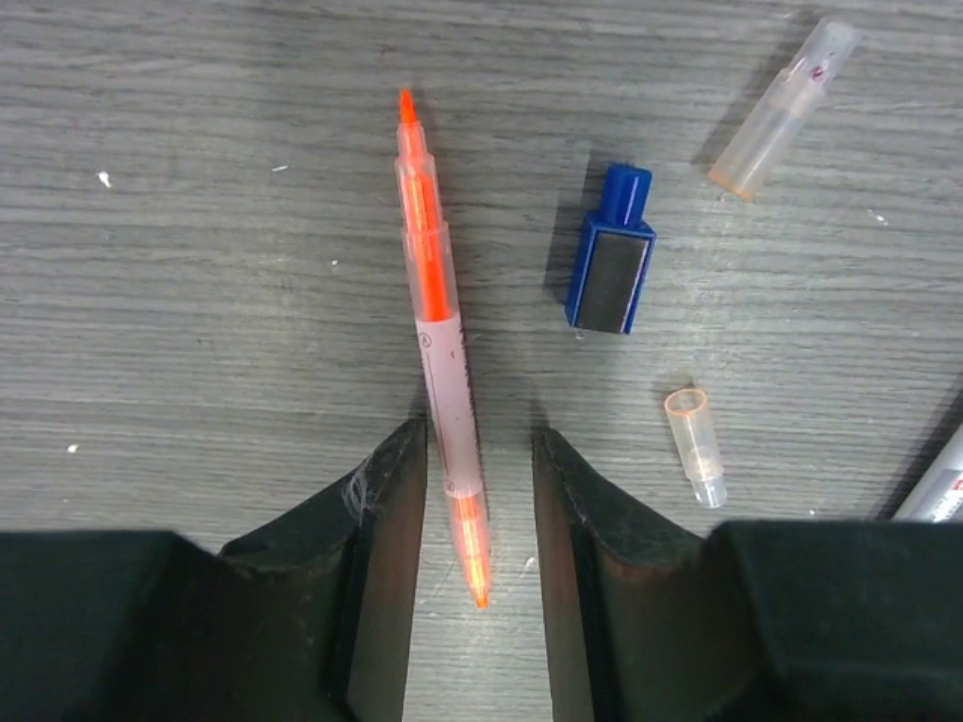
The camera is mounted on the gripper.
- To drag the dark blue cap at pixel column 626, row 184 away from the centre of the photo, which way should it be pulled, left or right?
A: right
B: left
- A
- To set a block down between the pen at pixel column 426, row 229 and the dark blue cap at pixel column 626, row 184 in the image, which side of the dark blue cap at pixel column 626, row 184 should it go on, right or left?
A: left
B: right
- A
